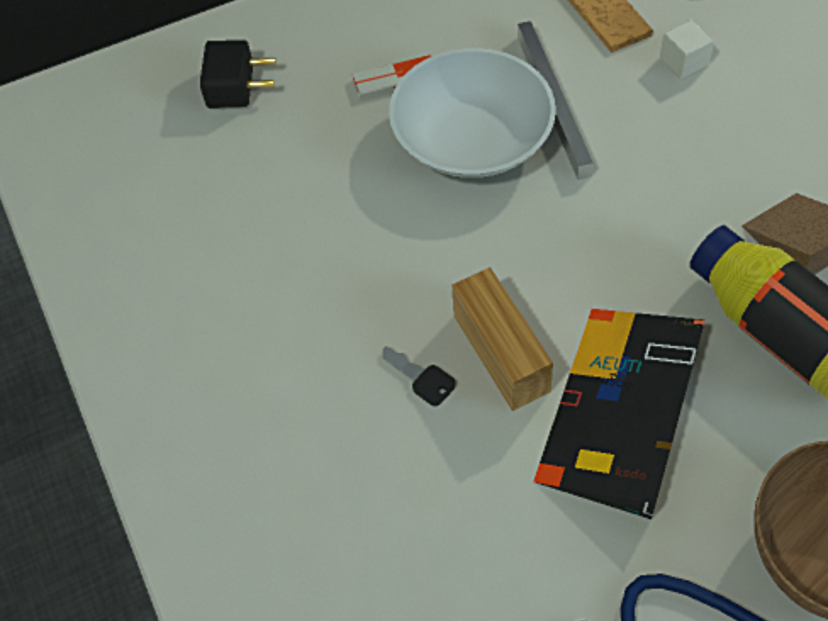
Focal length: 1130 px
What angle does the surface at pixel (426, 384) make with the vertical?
89°
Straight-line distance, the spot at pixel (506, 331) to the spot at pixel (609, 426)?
7.0 cm
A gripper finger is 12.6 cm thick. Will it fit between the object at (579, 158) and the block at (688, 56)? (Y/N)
N
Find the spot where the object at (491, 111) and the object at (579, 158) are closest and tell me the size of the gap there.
0.7 cm
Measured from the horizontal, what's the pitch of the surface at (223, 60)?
0°
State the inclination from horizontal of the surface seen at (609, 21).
0°
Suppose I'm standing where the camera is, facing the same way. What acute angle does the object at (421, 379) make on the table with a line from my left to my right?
41°
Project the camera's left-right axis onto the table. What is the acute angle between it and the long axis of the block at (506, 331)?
63°
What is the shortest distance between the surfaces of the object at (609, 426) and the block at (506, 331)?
0.6 cm
